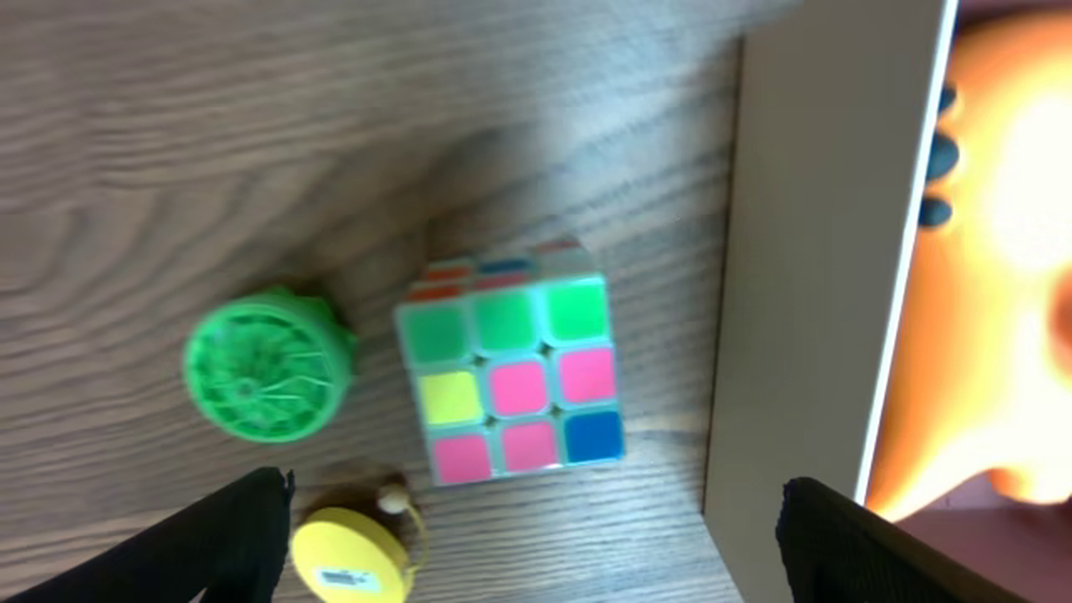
**Scanning the image like a line of Arabic text, which would you come to first, the green round disc or the colour puzzle cube at x=499, y=319?**
the colour puzzle cube

**From the camera's view, does putting your hand on the left side of the green round disc and pushing move the green round disc toward the orange toy?**
yes

**Suppose the orange toy gets bumped rightward in the photo. Does that move it toward the centre?**
no

